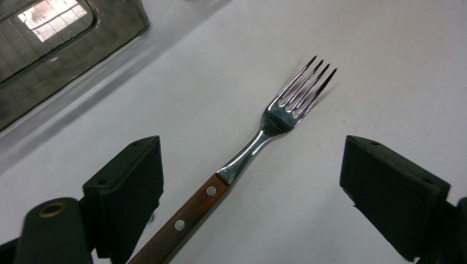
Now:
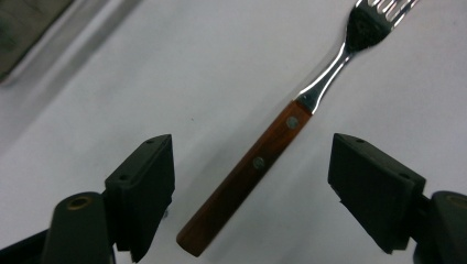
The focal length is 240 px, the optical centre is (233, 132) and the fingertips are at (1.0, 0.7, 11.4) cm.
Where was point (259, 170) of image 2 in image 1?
[182, 232]
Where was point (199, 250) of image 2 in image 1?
out of view
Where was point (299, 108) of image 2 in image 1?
[217, 179]
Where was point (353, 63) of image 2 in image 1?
[267, 146]
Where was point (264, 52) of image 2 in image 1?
[198, 134]
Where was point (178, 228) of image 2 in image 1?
out of view
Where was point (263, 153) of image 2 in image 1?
[185, 217]
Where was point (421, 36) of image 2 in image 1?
[320, 130]
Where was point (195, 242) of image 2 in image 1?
out of view
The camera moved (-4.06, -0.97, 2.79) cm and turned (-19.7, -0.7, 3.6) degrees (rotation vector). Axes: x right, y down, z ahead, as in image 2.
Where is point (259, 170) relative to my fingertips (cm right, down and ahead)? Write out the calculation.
Same point in image 1: (182, 232)
Lens distortion: small
With the camera's turn undone = (182, 232) rotated by (19.7, 0.7, -3.6) degrees = (192, 147)
Disparity in x = 192 - 259 = -67 px
Pixels from centre = 192 - 233 = -41 px
Depth = (focal length * move right - pixels from centre * move ahead) / disparity = (240 * (-4.06) - (-41) * 2.79) / (-67) = (-974.4 - (-114.39)) / (-67) = -860.01 / (-67) = 12.8 cm
Right of the camera = (x - centre x) * depth / focal length = (259 - 233) * 12.8 / 240 = 1.4 cm
Down from the camera = (y - centre y) * depth / focal length = (170 - 132) * 12.8 / 240 = 2.0 cm
From the fingertips = (right, down, depth) - fingertips = (1.4, 2.0, 12.8) - (1.0, 0.7, 11.4) = (0.4, 1.3, 1.4) cm
Is that point where the fingertips would close? maybe
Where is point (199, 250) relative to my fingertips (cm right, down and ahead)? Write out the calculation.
Same point in image 1: out of view, so can't triangulate
Depth by eye: about 12.7 cm
Right of the camera = (x - centre x) * depth / focal length = (199 - 233) * 12.7 / 240 = -1.8 cm
Down from the camera = (y - centre y) * depth / focal length = (250 - 132) * 12.7 / 240 = 6.2 cm
From the fingertips = (right, down, depth) - fingertips = (-1.8, 6.2, 12.7) - (1.0, 0.7, 11.4) = (-2.8, 5.5, 1.3) cm
Is that point where the fingertips would close? no
